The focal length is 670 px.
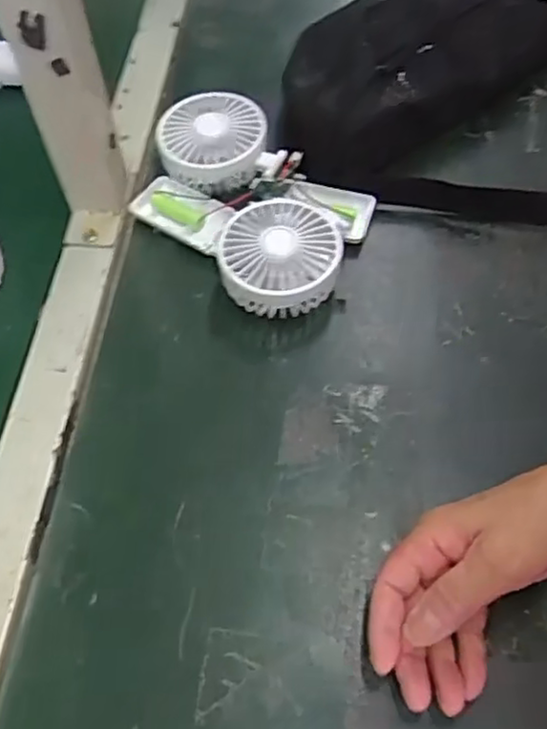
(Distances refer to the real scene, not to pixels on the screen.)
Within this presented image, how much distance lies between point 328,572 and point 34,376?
0.238 m

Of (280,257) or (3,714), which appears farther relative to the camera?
(280,257)

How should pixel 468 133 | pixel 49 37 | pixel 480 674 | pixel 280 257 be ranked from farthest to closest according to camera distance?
pixel 468 133 > pixel 280 257 > pixel 49 37 > pixel 480 674

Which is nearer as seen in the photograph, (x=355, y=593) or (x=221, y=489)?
(x=355, y=593)

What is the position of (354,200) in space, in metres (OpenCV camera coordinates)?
(0.065, -0.131, 0.533)

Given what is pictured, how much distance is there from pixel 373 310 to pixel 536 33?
0.311 meters

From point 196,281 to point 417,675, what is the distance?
0.306 metres

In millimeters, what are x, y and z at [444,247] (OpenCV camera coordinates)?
(134, -92, 526)

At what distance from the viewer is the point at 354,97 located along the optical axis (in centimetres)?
52.6

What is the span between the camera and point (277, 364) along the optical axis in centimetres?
47.2

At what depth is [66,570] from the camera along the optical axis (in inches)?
15.96

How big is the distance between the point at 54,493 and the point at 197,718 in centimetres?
16.0

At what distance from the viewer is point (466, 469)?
429 millimetres

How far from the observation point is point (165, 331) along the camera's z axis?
487mm

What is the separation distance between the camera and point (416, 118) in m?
0.532

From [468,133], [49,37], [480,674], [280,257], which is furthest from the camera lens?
[468,133]

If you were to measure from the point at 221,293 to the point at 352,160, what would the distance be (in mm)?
157

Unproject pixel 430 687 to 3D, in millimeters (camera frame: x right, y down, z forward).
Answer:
(80, 166, 349)

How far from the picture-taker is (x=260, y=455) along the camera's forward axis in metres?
0.442

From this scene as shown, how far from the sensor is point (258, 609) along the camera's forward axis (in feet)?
1.288

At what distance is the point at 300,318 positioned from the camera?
0.487 metres

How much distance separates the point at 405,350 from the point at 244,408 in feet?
0.401

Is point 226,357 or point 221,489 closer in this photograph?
point 221,489
